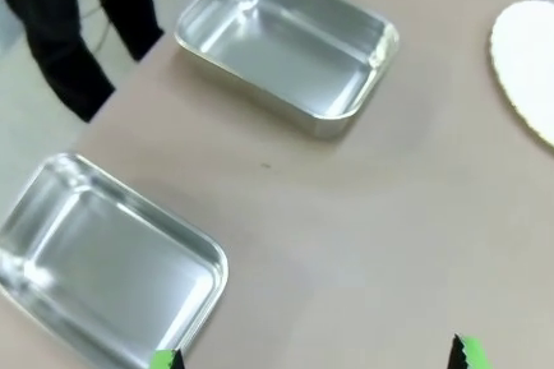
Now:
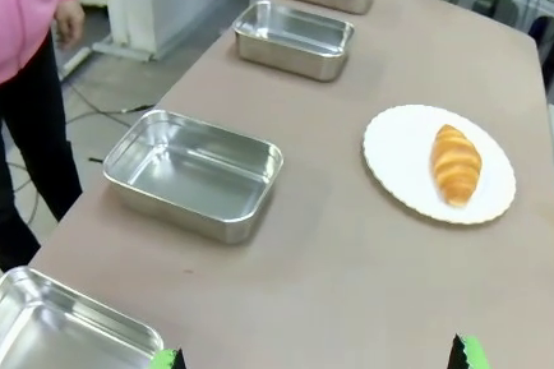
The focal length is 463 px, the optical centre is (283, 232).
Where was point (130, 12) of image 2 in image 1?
out of view
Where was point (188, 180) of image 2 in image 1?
[278, 47]
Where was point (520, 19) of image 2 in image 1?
out of view
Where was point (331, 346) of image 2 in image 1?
[415, 282]
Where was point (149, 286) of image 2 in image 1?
[218, 177]
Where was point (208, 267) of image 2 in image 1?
[290, 162]
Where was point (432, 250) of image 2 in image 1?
[545, 187]
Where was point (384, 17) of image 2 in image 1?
out of view
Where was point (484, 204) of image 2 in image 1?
out of view
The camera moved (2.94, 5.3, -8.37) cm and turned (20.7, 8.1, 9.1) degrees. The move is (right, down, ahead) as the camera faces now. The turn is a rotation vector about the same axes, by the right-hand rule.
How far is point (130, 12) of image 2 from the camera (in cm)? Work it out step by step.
In image 1: out of view, so can't triangulate
Estimated depth ≈ 199.8 cm
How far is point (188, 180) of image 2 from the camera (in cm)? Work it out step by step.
In image 1: (278, 47)
Lens distortion: too large to triangulate
Estimated depth ≈ 55.4 cm
